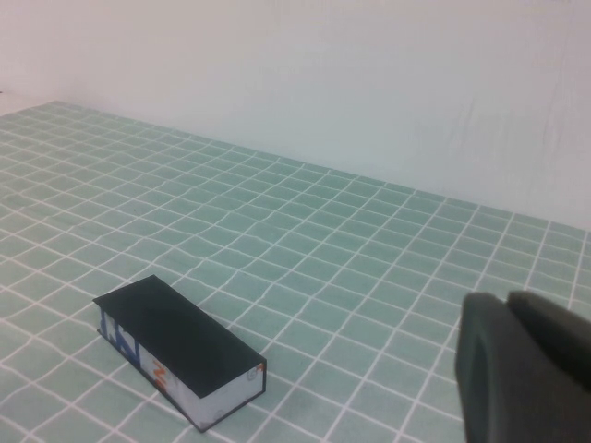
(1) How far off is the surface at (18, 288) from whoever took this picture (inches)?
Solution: 25.1 inches.
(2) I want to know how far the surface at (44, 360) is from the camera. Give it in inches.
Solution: 21.2 inches.
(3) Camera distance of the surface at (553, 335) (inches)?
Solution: 3.5 inches.
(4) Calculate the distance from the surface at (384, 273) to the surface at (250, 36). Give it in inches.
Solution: 18.7 inches.
